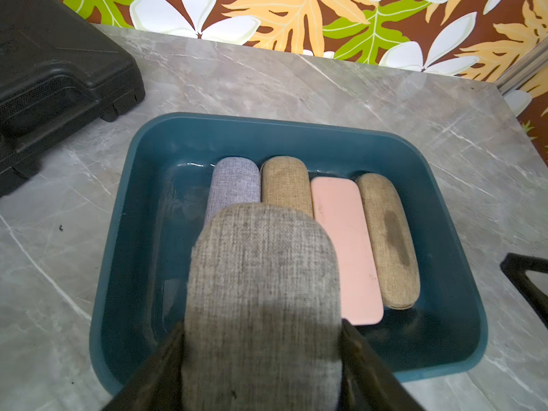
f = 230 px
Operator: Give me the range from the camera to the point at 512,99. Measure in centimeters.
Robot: 60.3
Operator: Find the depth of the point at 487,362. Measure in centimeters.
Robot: 30.0
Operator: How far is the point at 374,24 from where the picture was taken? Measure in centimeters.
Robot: 45.4
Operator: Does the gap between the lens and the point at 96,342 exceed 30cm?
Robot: No.
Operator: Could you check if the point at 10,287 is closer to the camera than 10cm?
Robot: No.
